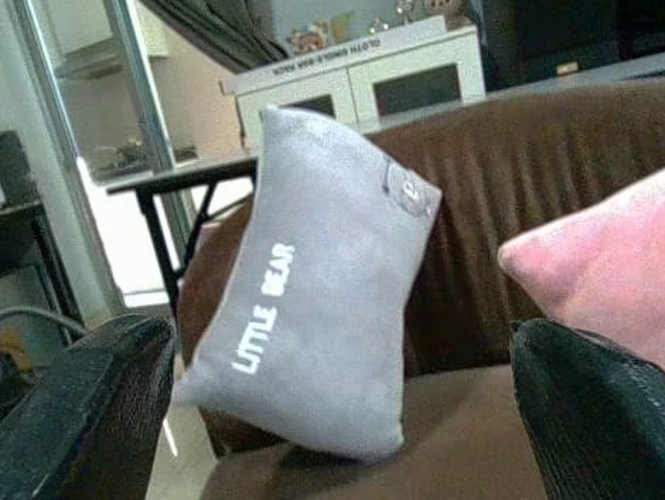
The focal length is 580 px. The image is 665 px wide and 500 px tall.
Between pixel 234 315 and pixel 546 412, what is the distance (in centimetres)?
47.4

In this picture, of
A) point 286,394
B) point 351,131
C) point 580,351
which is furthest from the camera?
point 351,131

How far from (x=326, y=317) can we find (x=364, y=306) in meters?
0.05

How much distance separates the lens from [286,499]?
559mm

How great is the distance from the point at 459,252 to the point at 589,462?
0.70m

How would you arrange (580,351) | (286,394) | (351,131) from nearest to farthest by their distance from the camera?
(580,351) < (286,394) < (351,131)

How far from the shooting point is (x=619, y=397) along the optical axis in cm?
7.3

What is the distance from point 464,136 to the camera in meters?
0.81

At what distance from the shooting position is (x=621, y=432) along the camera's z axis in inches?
2.81

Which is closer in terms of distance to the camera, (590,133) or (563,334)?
(563,334)

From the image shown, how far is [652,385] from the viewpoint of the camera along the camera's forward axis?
0.07m

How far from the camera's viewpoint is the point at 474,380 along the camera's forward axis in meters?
0.72

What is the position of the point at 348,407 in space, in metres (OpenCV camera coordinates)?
(0.015, 0.148, 0.536)

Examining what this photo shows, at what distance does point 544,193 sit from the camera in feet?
2.44

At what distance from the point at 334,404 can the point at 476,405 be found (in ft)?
0.69

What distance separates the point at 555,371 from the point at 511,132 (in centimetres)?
75.2

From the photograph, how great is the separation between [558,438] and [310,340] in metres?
0.46

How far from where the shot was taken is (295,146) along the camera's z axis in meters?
0.66

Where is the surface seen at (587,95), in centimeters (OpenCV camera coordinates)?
(33.0, -19.9, 77.6)

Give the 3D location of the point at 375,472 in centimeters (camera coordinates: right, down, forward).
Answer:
(4.2, 21.9, 55.8)

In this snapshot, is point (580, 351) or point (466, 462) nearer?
point (580, 351)

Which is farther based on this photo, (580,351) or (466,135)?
(466,135)

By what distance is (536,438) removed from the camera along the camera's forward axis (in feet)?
0.31
